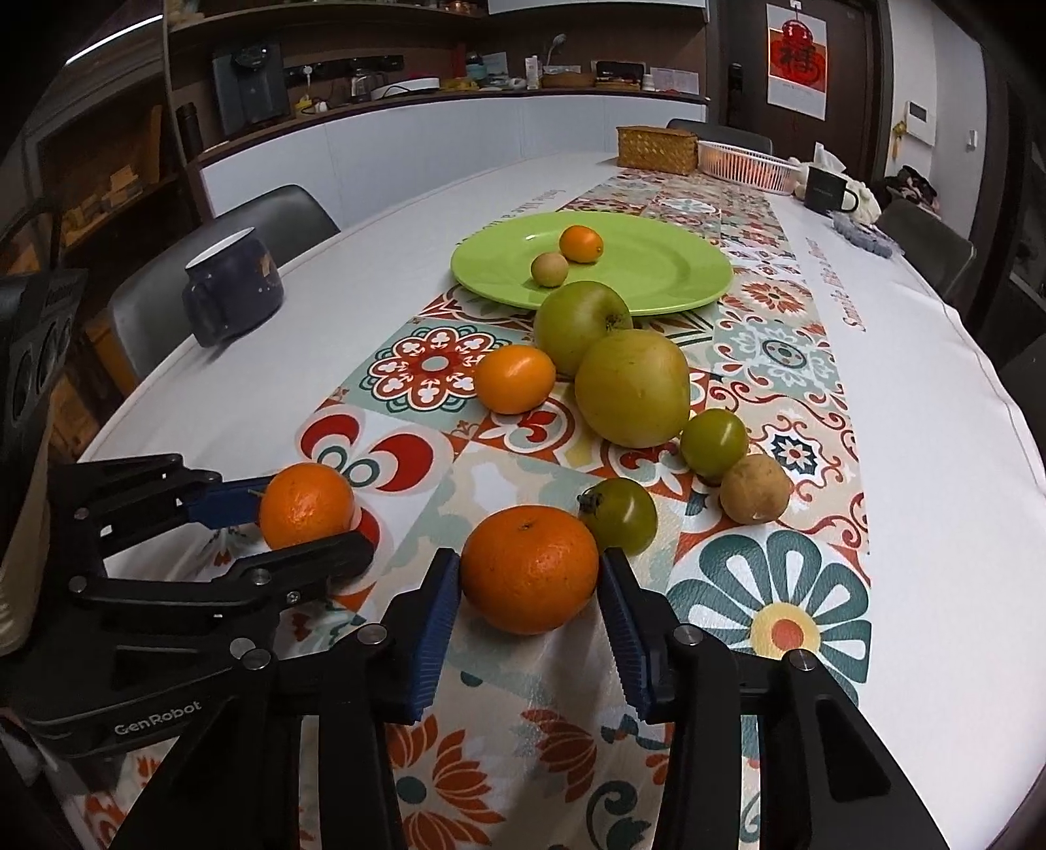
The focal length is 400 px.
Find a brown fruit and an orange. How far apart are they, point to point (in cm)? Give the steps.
Brown fruit: pixel (757, 488), depth ≈ 13.1 cm
Orange: pixel (531, 559), depth ≈ 10.6 cm
Difference in the image plane ≈ 8.4 cm
Depth difference = 13.1 − 10.6 = 2.5 cm
Distance = √(difference in the image plane² + depth difference²) = √(8.4² + 2.5²) = 8.8 cm
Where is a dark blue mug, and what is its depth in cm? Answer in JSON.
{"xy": [234, 290], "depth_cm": 26.5}
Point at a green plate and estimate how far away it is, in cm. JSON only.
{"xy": [659, 267], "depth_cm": 29.5}
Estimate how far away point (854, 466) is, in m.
0.16
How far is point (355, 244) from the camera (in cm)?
42.8
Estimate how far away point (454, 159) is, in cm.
126.6
